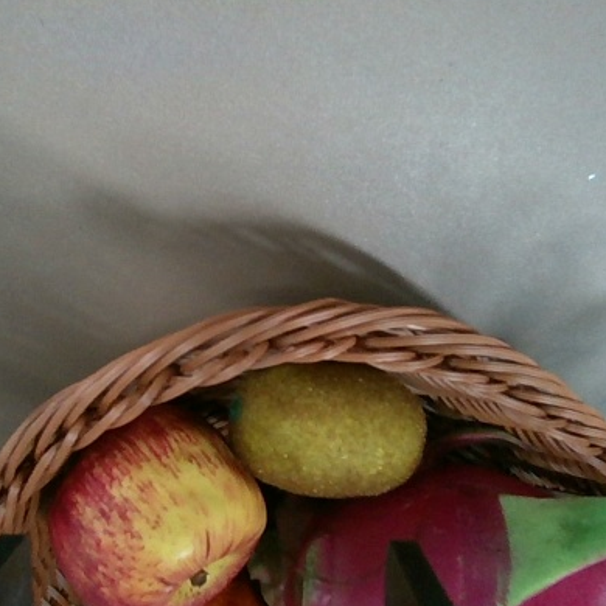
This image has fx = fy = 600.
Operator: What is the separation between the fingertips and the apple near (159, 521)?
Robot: around 2.3 centimetres
